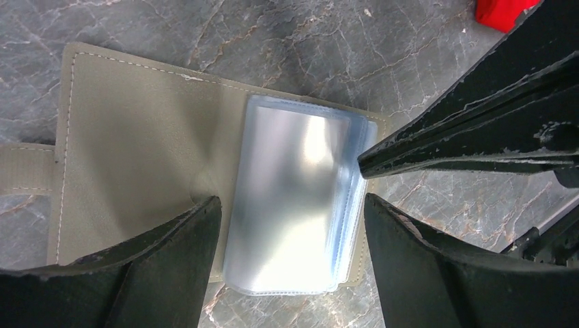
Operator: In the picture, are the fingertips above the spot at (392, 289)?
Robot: Yes.
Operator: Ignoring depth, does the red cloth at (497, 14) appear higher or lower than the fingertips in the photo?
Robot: In the photo, the red cloth at (497, 14) appears higher than the fingertips.
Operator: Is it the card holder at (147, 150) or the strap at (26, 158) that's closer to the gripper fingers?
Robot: The closer one is the card holder.
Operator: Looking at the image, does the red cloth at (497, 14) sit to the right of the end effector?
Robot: Yes
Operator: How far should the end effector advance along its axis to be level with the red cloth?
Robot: Approximately 119 millimeters.
